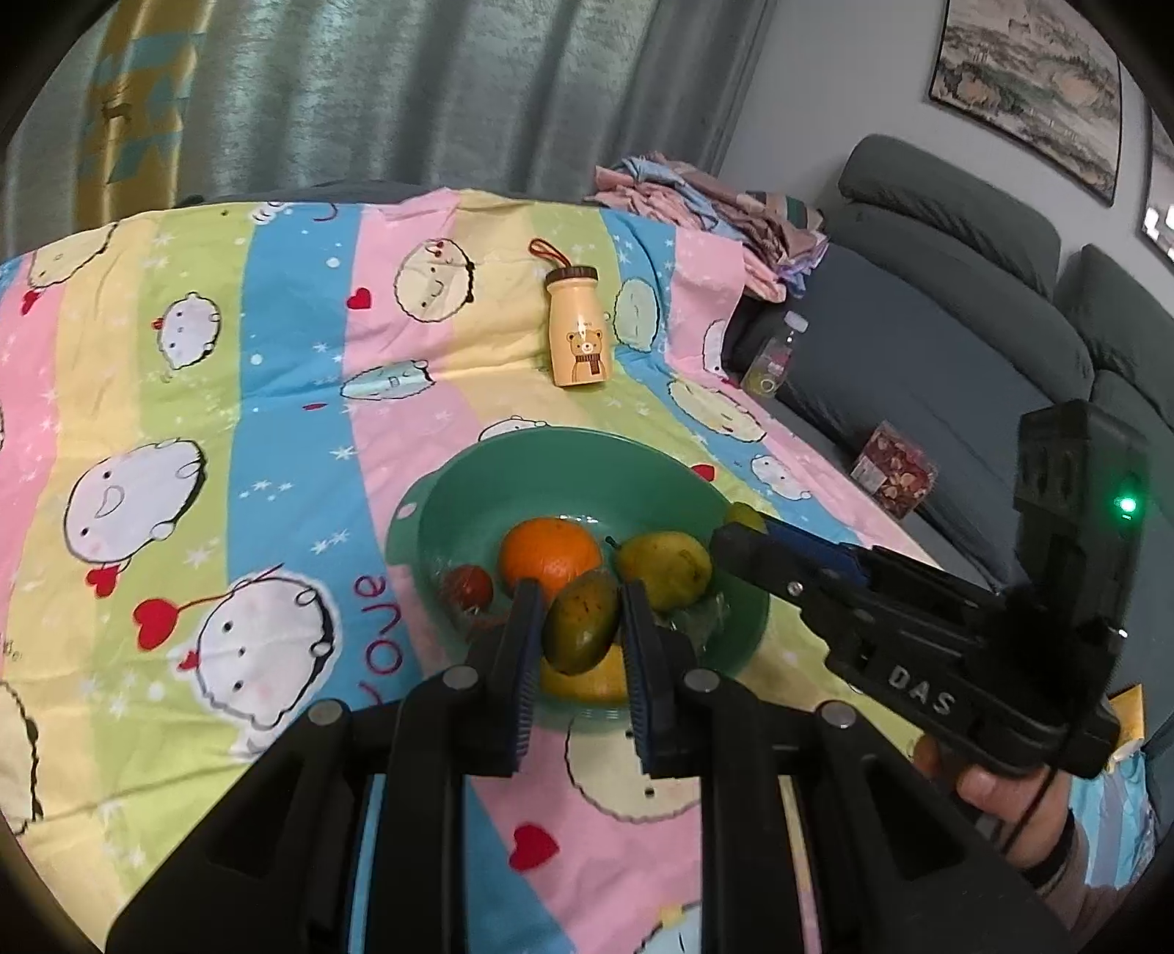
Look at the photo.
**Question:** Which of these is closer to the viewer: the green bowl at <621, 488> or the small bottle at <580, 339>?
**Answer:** The green bowl, I think.

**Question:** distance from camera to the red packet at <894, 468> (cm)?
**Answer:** Its depth is about 55.1 centimeters.

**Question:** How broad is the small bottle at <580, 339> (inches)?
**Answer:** About 2.6 inches across.

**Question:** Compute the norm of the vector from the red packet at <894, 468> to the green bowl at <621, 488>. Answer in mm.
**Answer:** Roughly 478 millimeters.

